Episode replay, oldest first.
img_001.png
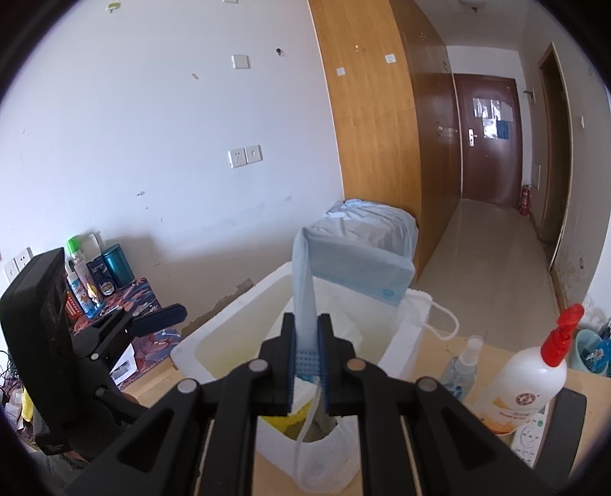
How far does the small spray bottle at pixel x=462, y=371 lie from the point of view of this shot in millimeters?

About 175 millimeters.

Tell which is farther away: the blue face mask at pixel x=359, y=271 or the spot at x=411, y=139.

The spot at x=411, y=139.

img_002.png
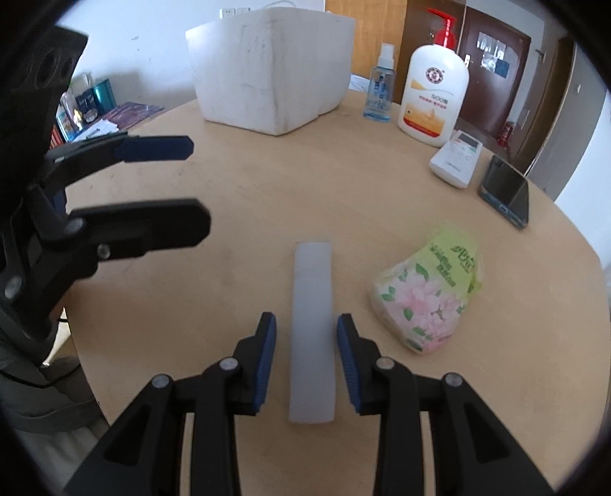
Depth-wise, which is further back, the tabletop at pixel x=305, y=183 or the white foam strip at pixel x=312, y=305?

The tabletop.

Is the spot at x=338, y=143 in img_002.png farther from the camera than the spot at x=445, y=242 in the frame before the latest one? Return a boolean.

False

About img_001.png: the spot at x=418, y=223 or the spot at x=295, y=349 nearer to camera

The spot at x=295, y=349.

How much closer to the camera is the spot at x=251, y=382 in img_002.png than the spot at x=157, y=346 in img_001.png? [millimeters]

326 millimeters.

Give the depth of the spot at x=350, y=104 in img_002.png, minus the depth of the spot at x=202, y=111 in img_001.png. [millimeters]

-463 millimeters.

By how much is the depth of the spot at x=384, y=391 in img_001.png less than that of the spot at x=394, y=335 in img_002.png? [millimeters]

64 millimeters.

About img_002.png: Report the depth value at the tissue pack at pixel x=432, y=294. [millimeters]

About 114 millimeters.

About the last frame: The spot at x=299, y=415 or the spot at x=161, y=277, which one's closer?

The spot at x=299, y=415.

